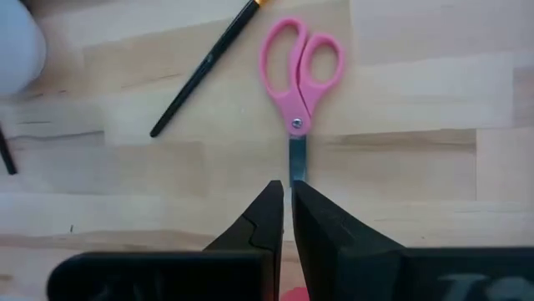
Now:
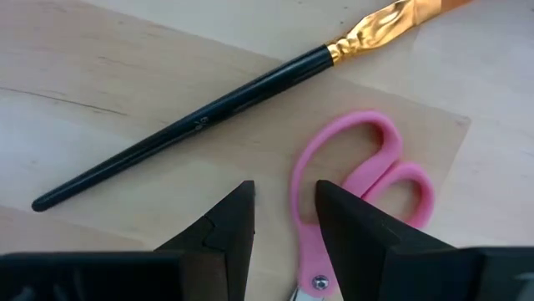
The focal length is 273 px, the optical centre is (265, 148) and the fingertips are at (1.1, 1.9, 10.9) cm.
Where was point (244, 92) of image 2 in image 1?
[222, 37]
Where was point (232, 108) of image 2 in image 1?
[220, 47]
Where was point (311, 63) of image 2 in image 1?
[246, 9]
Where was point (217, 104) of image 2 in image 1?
[214, 47]
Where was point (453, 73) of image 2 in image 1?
out of view
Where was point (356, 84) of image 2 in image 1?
[276, 9]
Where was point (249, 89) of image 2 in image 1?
[224, 36]
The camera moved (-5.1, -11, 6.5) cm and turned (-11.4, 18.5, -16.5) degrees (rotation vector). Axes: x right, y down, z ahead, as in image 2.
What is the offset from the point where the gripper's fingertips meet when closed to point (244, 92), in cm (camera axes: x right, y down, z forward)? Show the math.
Same point in image 1: (222, 37)
Lens distortion: small
Corrected for the turn = (222, 37) rotated by (11.4, -18.5, 16.5) degrees = (165, -72)
Shift in y = -72 - 92 = -164 px
Pixels from centre = -72 - 148 = -220 px
Depth = (focal length * move down - pixels from centre * move ahead) / shift = (273 * (-11) - (-220) * 6.5) / (-164) = (-3003 - (-1430)) / (-164) = -1573 / (-164) = 9.6 cm
Right of the camera = (x - centre x) * depth / focal length = (244 - 265) * 9.6 / 273 = -0.7 cm
Down from the camera = (y - centre y) * depth / focal length = (92 - 148) * 9.6 / 273 = -2.0 cm
Offset = (right, down, depth) - fingertips = (-0.7, -2.0, 9.6) - (1.1, 1.9, 10.9) = (-1.8, -3.9, -1.3) cm
Would the fingertips close on that exact spot? no
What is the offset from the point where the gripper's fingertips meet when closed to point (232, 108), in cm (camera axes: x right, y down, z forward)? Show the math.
Same point in image 1: (220, 47)
Lens distortion: small
Corrected for the turn = (220, 47) rotated by (11.4, -18.5, 16.5) degrees = (159, -60)
Shift in y = -60 - 108 = -168 px
Pixels from centre = -60 - 148 = -208 px
Depth = (focal length * move down - pixels from centre * move ahead) / shift = (273 * (-11) - (-208) * 6.5) / (-168) = (-3003 - (-1352)) / (-168) = -1651 / (-168) = 9.8 cm
Right of the camera = (x - centre x) * depth / focal length = (232 - 265) * 9.8 / 273 = -1.2 cm
Down from the camera = (y - centre y) * depth / focal length = (108 - 148) * 9.8 / 273 = -1.4 cm
Offset = (right, down, depth) - fingertips = (-1.2, -1.4, 9.8) - (1.1, 1.9, 10.9) = (-2.3, -3.3, -1.1) cm
Would the fingertips close on that exact spot? no
